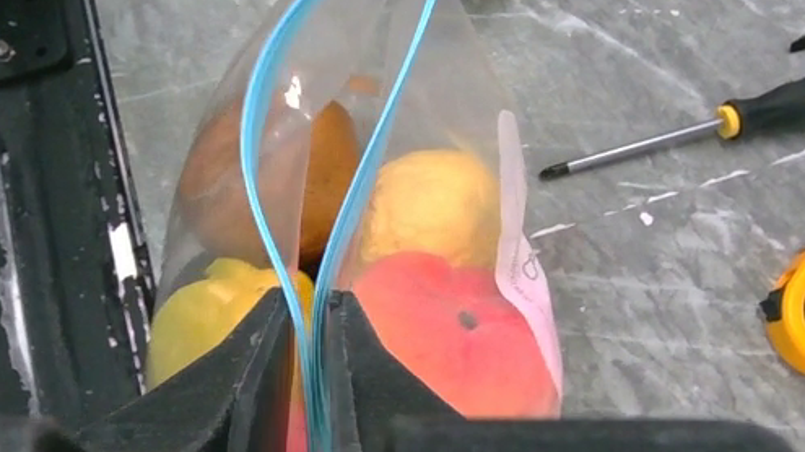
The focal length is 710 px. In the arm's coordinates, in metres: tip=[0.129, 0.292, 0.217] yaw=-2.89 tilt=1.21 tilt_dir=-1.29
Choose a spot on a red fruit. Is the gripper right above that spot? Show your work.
Red fruit: pixel (451, 325)
Where the gripper would land: (352, 396)
Gap right in the image ≈ 0.036 m
Gap up in the image ≈ 0.007 m
Image right, in the arm's axes = (cos(yaw), sin(yaw)) = (cos(-2.89), sin(-2.89)) = (-0.969, -0.249)
Image up, in the arm's axes = (-sin(yaw), cos(yaw)) = (0.249, -0.969)
Move = gap right * image right + gap up * image up = 0.036 * (-0.969, -0.249) + 0.007 * (0.249, -0.969) = (-0.033, -0.016) m
Target = tip + move = (0.129, 0.292) + (-0.033, -0.016) = (0.096, 0.276) m
Distance to move = sqrt((-0.033)^2 + (-0.016)^2) = 0.037 m
Lined up (within 0.02 m)? 0.037 >= 0.02, so no
